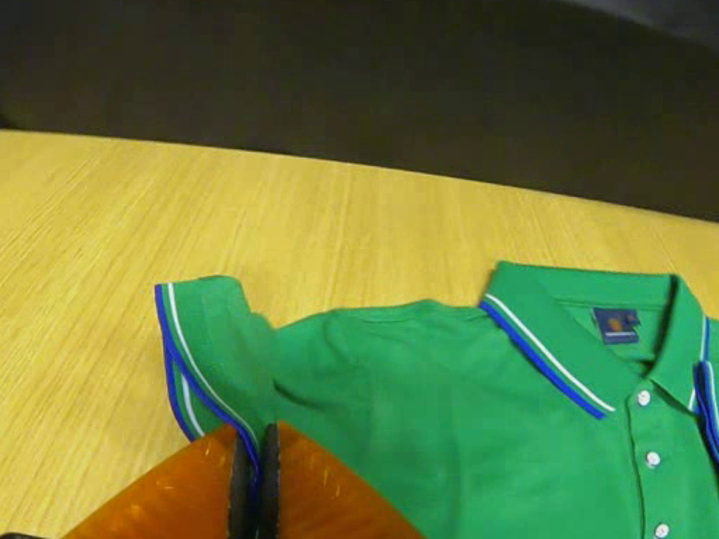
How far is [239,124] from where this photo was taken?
305 mm

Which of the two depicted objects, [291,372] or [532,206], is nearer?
[291,372]

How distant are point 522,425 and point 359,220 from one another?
17.2cm

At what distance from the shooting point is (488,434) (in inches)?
7.39

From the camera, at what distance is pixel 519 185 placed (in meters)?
0.339

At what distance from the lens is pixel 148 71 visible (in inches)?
10.23

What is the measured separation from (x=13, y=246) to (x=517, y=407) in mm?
313

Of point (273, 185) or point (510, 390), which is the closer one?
point (510, 390)

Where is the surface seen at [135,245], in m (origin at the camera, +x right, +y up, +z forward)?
(-0.134, 0.016, 0.247)

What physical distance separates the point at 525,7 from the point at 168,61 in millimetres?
234

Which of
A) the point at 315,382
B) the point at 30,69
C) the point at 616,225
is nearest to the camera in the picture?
the point at 315,382

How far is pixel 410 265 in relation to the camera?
269 mm

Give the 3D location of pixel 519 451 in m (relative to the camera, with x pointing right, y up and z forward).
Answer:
(0.076, -0.093, 0.182)

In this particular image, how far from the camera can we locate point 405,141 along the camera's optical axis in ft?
1.025

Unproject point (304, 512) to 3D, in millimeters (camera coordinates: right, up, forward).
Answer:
(-10, -65, 91)

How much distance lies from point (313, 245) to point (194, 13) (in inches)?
7.16

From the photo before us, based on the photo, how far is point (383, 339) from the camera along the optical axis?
22.2 cm

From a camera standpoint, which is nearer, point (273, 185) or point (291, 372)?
point (291, 372)

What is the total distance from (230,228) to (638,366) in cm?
27.3

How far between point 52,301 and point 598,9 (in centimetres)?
37.8

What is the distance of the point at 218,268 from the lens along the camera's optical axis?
0.804 ft

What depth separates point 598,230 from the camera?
0.325 m

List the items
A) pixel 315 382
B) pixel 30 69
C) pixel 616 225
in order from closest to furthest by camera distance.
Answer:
pixel 315 382 → pixel 30 69 → pixel 616 225
